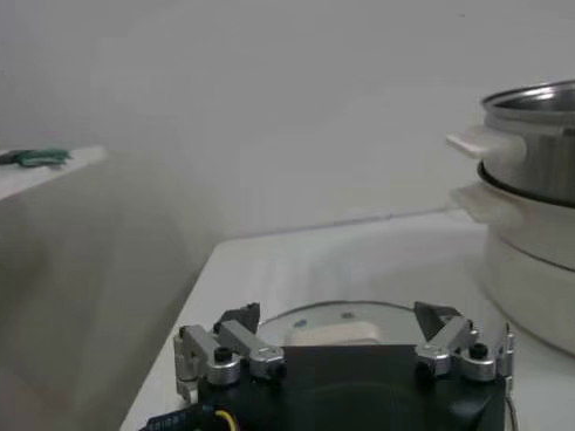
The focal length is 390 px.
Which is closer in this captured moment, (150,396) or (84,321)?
(150,396)

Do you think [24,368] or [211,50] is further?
[24,368]

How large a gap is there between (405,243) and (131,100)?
504 millimetres

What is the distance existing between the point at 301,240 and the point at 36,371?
0.665 metres

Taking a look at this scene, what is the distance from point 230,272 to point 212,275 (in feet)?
0.087

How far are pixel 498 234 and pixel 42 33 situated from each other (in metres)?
0.708

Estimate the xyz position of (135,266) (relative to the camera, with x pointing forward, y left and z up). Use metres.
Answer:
(0.765, 0.292, -0.098)

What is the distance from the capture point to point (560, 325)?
1.022 ft

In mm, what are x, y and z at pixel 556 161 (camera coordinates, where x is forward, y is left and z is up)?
(277, -206, 42)

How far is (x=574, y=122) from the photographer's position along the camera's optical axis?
0.258 meters

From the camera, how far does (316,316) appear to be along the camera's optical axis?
0.439 metres

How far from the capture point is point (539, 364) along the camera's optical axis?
322 millimetres

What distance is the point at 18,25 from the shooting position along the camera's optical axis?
2.042 ft

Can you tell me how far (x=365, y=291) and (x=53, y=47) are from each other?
1.988 feet

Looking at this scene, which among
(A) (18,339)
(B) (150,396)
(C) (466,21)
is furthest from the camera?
(A) (18,339)

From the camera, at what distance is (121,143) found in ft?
2.233

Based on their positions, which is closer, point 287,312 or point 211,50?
point 287,312

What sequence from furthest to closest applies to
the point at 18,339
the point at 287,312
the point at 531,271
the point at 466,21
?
the point at 18,339
the point at 466,21
the point at 287,312
the point at 531,271

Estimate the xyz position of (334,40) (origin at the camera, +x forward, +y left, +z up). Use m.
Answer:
(0.603, -0.075, 0.275)

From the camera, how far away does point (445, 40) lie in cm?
59.3

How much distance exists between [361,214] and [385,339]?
0.344 metres

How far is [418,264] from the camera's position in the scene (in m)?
0.534

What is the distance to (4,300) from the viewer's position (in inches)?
31.70
